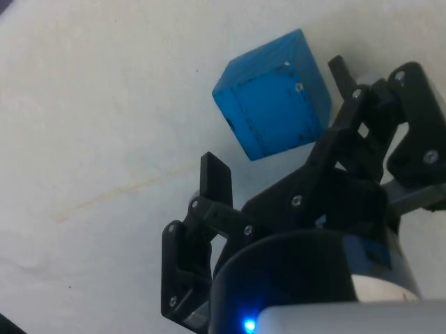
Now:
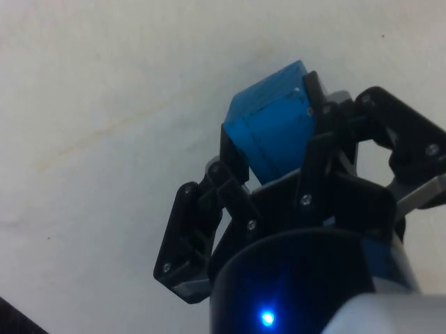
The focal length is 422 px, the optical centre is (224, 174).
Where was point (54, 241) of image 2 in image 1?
[75, 291]
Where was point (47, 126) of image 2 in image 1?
[61, 179]
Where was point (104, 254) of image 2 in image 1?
[129, 309]
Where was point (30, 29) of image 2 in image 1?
[35, 75]
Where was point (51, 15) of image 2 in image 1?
[58, 60]
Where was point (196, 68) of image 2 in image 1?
hidden
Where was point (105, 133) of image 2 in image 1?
[127, 192]
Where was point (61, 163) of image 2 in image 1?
[79, 218]
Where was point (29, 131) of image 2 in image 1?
[42, 182]
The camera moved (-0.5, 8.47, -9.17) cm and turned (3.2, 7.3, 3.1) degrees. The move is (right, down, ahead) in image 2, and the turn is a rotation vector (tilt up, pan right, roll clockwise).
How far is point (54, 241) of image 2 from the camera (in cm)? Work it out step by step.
In image 1: (75, 291)
Lens distortion: small
Corrected for the turn = (75, 291) rotated by (-3.2, -7.3, -3.1) degrees = (16, 334)
Shift in y = 334 - 241 = 93 px
Pixels from centre = 334 - 174 = 160 px
Depth = (focal length · move down - pixels from centre · move ahead) / shift = (422 · 8.47 - 160 · (-9.17)) / 93 = (3574.34 - (-1467.2)) / 93 = 5041.54 / 93 = 54.2 cm
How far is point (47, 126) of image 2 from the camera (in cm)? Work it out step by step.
In image 1: (61, 179)
Lens distortion: small
Corrected for the turn = (61, 179) rotated by (-3.2, -7.3, -3.1) degrees = (-4, 215)
Shift in y = 215 - 126 = 89 px
Pixels from centre = 215 - 174 = 41 px
Depth = (focal length · move down - pixels from centre · move ahead) / shift = (422 · 8.47 - 41 · (-9.17)) / 89 = (3574.34 - (-375.97)) / 89 = 3950.31 / 89 = 44.4 cm
